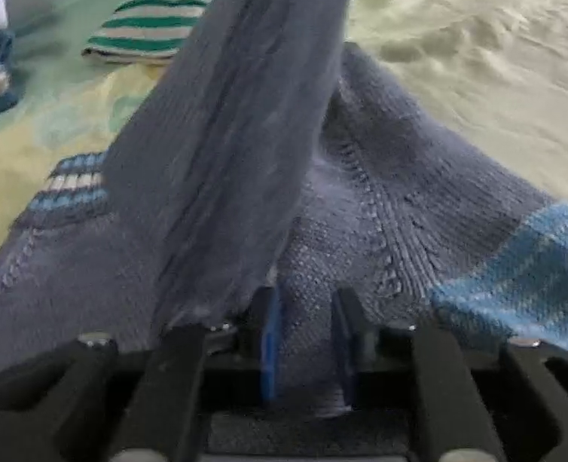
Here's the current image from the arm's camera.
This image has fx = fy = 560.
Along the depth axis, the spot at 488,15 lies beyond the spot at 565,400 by 10 in.
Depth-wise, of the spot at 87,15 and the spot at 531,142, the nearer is the spot at 531,142.
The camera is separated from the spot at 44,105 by 15 in.
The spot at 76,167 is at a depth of 11 in.
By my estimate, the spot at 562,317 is 6 in from the camera.
